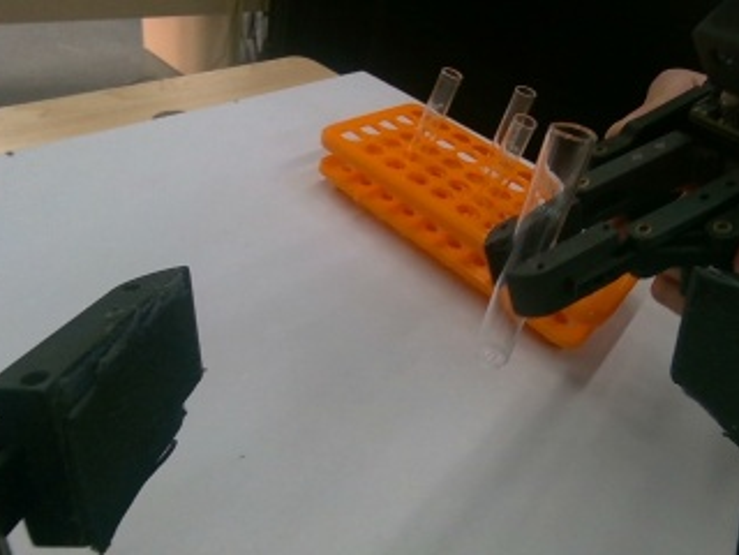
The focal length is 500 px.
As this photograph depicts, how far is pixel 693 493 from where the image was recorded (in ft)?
0.88

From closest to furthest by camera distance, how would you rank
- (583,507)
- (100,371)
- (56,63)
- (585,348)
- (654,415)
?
(100,371) → (583,507) → (654,415) → (585,348) → (56,63)

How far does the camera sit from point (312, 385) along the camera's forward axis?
26.8 cm

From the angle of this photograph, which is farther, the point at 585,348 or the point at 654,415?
the point at 585,348

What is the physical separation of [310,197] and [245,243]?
3.08 inches

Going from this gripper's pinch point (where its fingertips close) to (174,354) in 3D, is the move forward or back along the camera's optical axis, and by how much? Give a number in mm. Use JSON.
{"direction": "back", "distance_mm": 29}

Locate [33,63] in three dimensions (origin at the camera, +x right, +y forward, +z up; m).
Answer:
(-1.190, 1.784, 0.758)

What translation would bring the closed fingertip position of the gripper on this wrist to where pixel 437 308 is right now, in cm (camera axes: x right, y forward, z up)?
(3.2, 22.0, -1.4)

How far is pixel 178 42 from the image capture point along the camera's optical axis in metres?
1.90

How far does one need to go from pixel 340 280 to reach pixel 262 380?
9.4 cm

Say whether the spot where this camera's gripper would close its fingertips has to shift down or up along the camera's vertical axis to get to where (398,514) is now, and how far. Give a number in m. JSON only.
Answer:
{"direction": "down", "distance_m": 0.101}

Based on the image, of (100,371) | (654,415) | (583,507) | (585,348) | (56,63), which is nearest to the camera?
(100,371)

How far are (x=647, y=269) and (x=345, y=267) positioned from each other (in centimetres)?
20.8

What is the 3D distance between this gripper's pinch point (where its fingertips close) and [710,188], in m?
0.12

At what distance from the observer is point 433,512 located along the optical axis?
230mm

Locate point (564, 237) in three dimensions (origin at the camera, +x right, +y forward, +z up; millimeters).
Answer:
(72, 183, 15)

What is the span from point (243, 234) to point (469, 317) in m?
0.16

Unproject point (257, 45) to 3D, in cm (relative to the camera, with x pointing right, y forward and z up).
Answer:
(-36.3, 162.6, 75.5)

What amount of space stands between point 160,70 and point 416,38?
1.20 metres

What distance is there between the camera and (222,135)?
436 millimetres

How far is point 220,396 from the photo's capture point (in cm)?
25.0

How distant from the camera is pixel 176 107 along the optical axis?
1.616ft

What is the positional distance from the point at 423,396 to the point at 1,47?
7.325 feet

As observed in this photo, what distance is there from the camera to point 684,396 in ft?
1.05

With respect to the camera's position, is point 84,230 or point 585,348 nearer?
point 84,230

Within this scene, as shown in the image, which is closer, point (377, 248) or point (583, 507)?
point (583, 507)

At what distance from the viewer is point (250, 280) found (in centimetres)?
31.4
